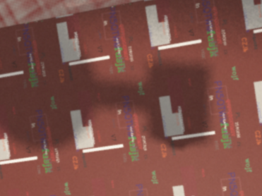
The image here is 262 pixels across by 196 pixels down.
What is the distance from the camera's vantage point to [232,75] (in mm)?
171

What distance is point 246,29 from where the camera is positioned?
17.2 cm

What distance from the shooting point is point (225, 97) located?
171 millimetres

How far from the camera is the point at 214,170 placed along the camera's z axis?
16.9cm

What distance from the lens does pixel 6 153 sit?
16.7 centimetres

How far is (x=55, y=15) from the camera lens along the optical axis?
185 millimetres

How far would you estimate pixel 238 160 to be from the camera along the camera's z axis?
0.557ft

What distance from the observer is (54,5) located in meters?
0.19
